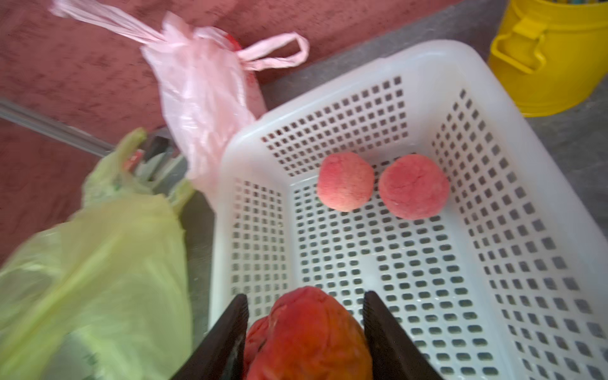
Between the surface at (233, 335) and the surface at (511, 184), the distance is 7.4 in.
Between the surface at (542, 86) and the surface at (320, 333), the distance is 10.9 in.
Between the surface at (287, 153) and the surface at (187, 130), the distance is 4.8 in.
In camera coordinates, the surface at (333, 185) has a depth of 9.1 in.
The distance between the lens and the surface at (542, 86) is 7.5 in.
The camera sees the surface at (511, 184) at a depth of 5.7 in.
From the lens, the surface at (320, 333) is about 2.6 in away.
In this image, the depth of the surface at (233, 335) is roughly 2.6 in.
